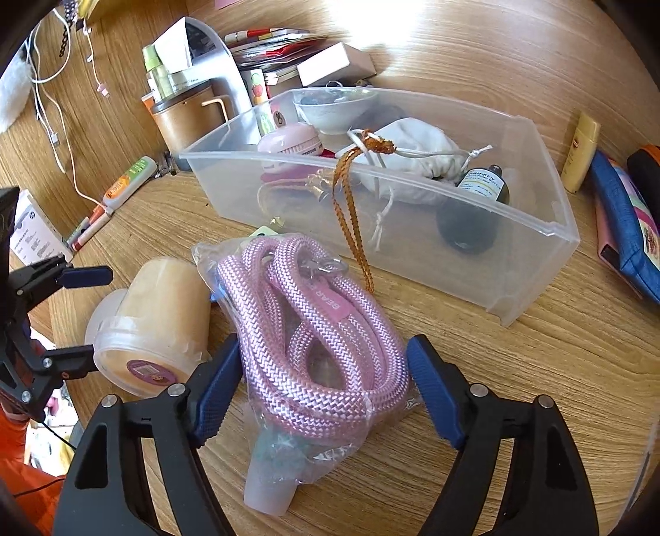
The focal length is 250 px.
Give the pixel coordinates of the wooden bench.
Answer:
(536, 371)

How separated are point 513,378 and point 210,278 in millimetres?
166

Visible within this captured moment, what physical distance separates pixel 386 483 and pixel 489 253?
4.48 inches

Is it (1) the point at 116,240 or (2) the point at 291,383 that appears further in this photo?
(1) the point at 116,240

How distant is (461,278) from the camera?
120 mm

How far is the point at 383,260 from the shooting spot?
14.5 cm

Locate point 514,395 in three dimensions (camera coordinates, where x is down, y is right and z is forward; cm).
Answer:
(6.4, 9.9, 9.5)

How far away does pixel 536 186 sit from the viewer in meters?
0.13

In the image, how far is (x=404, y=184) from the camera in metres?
0.09

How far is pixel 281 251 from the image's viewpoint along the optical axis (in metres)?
0.12

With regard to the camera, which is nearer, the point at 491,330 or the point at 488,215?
the point at 488,215

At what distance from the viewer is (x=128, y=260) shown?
8.05 inches

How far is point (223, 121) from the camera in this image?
0.27 meters

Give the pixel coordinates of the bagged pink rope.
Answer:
(314, 330)

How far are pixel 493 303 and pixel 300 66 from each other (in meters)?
0.31

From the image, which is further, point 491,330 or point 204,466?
point 491,330

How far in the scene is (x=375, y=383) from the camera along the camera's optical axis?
0.09 meters

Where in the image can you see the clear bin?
(536, 256)

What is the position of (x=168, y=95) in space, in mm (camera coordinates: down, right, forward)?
(-257, -226, 245)

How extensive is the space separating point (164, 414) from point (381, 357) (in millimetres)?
84
